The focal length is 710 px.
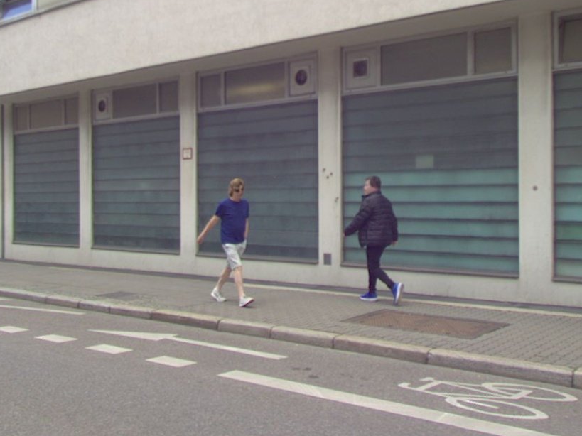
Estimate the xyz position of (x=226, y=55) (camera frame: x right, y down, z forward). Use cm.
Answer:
(-110, -267, 1189)

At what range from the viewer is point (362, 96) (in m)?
11.0

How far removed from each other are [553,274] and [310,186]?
13.6 ft

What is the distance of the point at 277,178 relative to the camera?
12213mm

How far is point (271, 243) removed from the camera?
12455 millimetres

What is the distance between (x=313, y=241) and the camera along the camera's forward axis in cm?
1179

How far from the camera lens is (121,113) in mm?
14864

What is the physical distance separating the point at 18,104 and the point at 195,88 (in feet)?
21.2

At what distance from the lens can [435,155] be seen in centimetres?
1026

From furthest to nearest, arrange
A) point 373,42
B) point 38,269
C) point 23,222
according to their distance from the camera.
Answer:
point 23,222
point 38,269
point 373,42

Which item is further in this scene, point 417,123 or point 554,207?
point 417,123

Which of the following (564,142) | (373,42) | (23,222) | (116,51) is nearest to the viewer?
(564,142)

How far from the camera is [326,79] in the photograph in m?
11.3

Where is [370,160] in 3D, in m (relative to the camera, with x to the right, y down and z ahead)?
(1.23, -0.88, 10.98)

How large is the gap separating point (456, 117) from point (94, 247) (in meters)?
8.90

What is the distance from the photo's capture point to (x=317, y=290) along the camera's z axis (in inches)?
439

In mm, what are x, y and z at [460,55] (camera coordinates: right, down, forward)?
(2387, -2224, 9922)

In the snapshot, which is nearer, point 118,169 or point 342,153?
point 342,153

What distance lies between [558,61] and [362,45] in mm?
3082

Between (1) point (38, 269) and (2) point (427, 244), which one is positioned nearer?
(2) point (427, 244)

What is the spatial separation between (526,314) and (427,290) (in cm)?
197

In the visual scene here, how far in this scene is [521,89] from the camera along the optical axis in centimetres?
928

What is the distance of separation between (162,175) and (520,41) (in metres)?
7.57
